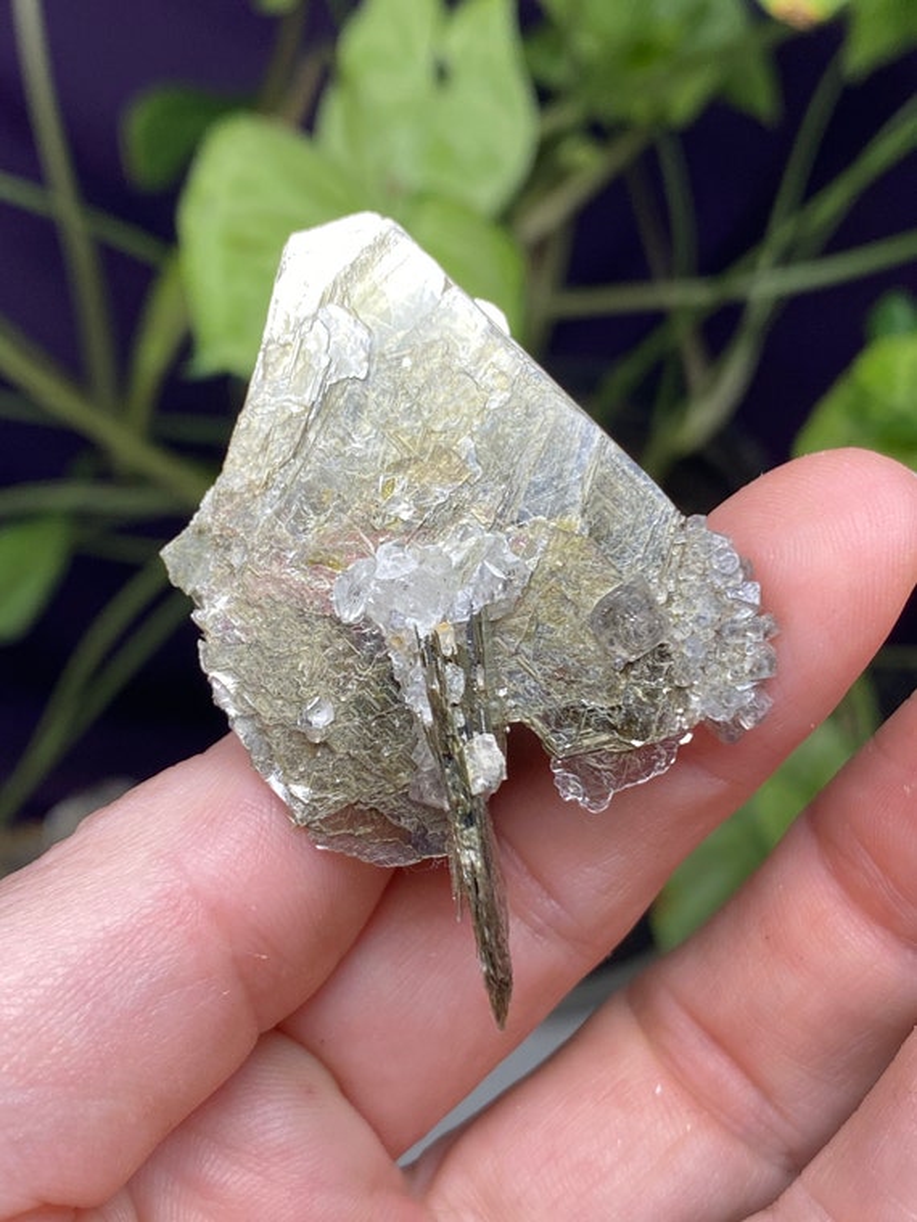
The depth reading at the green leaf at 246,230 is 0.298 m.
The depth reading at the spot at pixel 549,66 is 0.360 m.
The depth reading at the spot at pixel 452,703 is 0.259 m.
